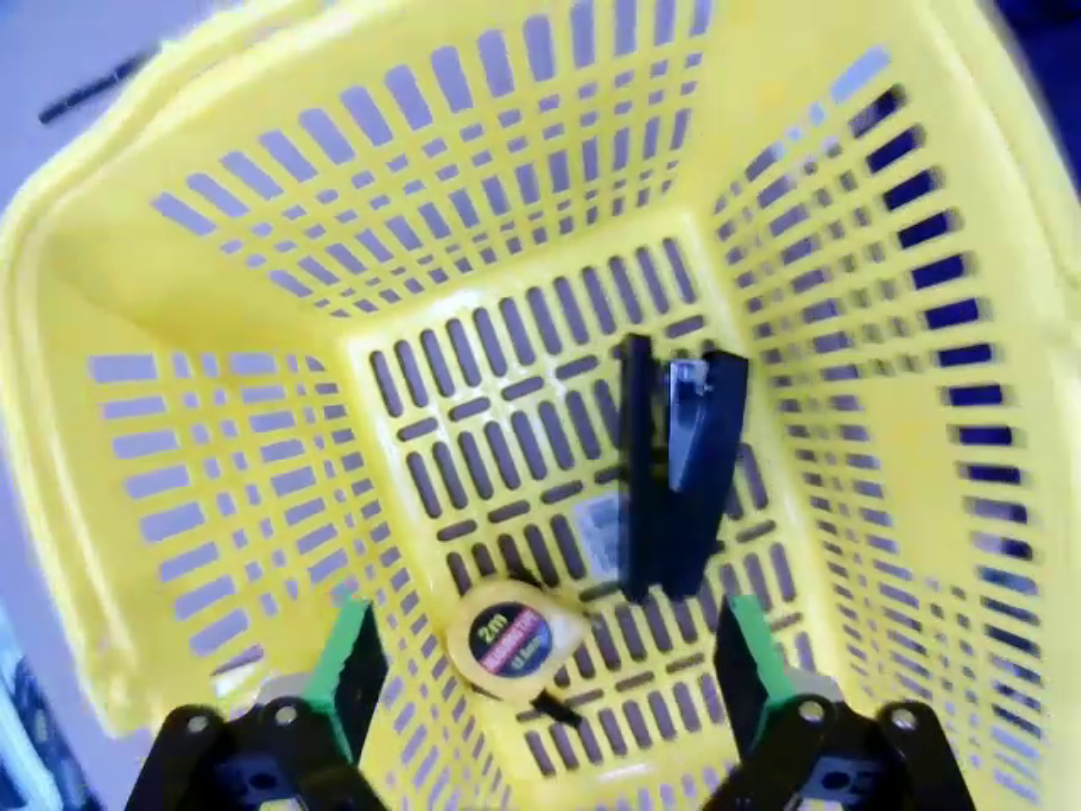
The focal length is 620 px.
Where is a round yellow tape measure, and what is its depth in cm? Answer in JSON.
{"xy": [512, 634], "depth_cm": 27.5}
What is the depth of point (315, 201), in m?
0.173
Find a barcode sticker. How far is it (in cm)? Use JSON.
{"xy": [598, 514], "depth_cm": 29.1}
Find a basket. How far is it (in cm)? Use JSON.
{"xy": [325, 291], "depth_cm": 23.6}
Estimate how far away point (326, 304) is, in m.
0.251
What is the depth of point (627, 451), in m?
0.272
